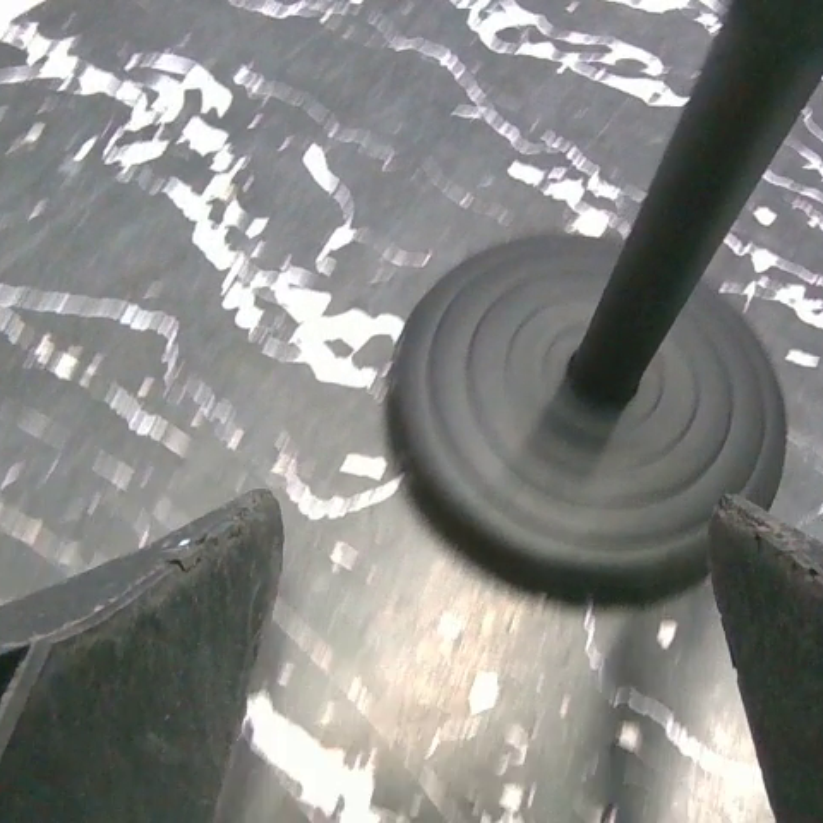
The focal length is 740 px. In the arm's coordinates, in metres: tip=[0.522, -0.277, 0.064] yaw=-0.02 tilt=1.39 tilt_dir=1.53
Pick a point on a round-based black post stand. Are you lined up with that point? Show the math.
Round-based black post stand: pixel (587, 395)
Going straight down, the gripper lands at: (471, 573)
Error right in the image ≈ 0.027 m
Error up in the image ≈ 0.043 m
Image right, in the arm's axes = (cos(yaw), sin(yaw)) = (cos(-0.02), sin(-0.02)) = (1.000, -0.020)
Image up, in the arm's axes = (-sin(yaw), cos(yaw)) = (0.020, 1.000)
Move = error right * image right + error up * image up = 0.027 * (1.000, -0.020) + 0.043 * (0.020, 1.000) = (0.028, 0.042) m
Goal = tip + move = (0.522, -0.277) + (0.028, 0.042) = (0.550, -0.235) m
Distance to move = sqrt(0.028^2 + 0.042^2) = 0.050 m
Lined up (within 0.02 m)? 0.050 >= 0.02, so no
